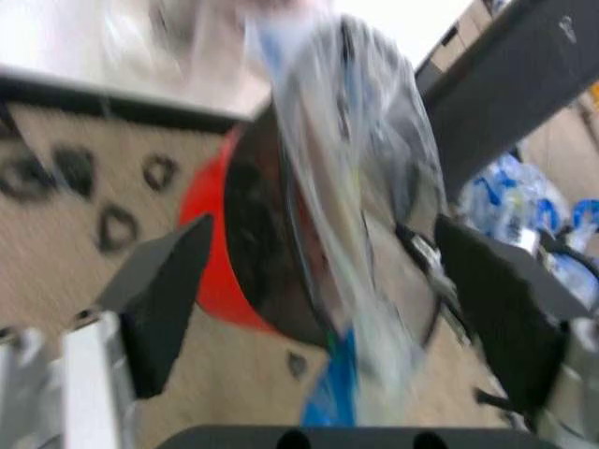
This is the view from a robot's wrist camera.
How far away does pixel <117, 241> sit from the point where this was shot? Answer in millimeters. 475 millimeters
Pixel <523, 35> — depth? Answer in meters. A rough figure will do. 0.63 meters
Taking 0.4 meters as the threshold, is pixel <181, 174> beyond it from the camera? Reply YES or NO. YES
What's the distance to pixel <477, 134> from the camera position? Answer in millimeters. 742 millimeters
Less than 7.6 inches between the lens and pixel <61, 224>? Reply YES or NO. NO
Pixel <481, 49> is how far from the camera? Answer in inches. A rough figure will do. 27 inches
